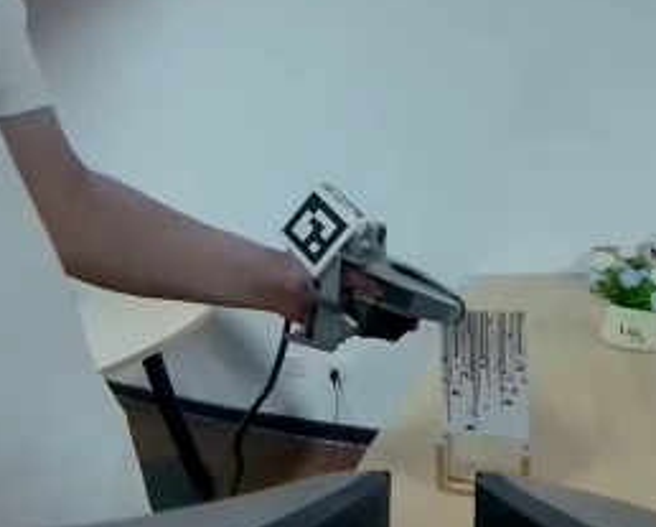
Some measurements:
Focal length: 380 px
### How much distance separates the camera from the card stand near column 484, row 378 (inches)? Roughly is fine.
about 13 inches

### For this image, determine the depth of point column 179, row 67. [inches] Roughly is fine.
about 58 inches

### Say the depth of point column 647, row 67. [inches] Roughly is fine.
about 29 inches

